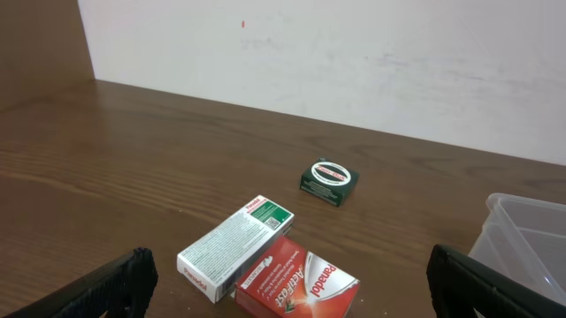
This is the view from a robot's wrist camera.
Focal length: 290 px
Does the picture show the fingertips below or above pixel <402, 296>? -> In the picture, the fingertips are above pixel <402, 296>.
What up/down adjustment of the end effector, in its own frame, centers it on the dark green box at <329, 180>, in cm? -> It's 12.4 centimetres down in the gripper's frame.
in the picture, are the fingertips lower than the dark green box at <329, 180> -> Yes.
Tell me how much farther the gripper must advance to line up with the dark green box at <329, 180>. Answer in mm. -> Estimated 266 millimetres.
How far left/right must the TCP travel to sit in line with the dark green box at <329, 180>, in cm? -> It comes to 6.0 centimetres to the right.
